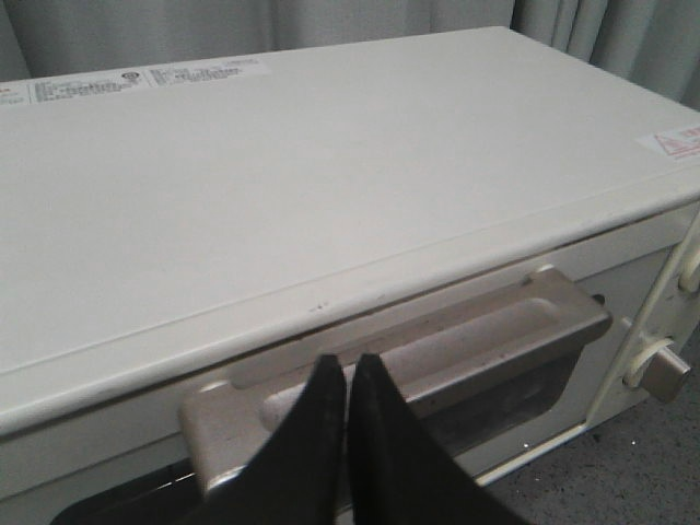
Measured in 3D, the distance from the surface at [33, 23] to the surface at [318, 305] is 0.327 metres.
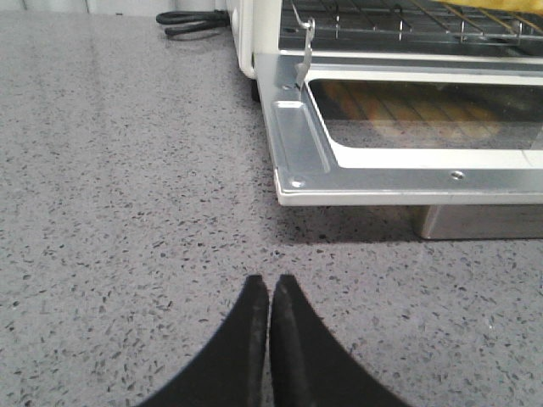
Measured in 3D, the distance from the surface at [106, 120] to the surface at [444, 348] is 0.245 metres.
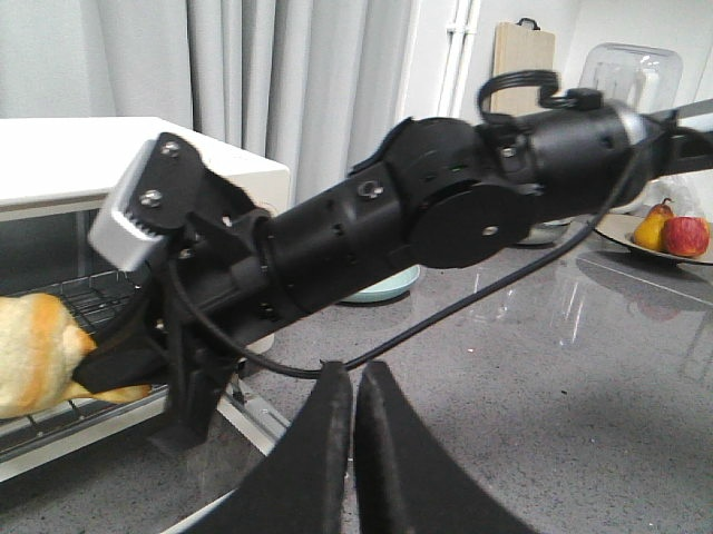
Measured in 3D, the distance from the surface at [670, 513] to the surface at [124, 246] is 0.420 metres.
